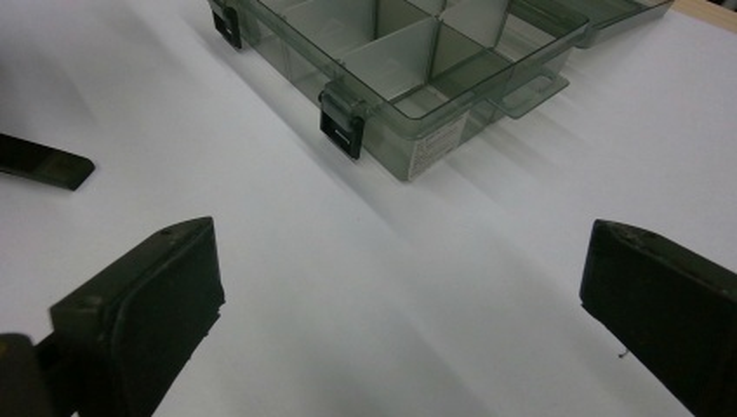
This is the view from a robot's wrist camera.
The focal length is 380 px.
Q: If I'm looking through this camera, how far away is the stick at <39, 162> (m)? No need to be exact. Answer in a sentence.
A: The distance from the camera to the stick at <39, 162> is 0.17 m.
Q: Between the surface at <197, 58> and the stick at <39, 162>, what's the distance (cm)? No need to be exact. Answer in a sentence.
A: The real-world distance between the surface at <197, 58> and the stick at <39, 162> is approximately 10 cm.
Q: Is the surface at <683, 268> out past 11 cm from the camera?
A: nope
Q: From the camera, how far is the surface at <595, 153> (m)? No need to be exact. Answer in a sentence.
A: The surface at <595, 153> sits 0.20 m from the camera.
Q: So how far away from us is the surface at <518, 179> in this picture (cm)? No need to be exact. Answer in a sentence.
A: Measured from the camera, the surface at <518, 179> is 19 cm away.
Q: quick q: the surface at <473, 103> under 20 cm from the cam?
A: yep
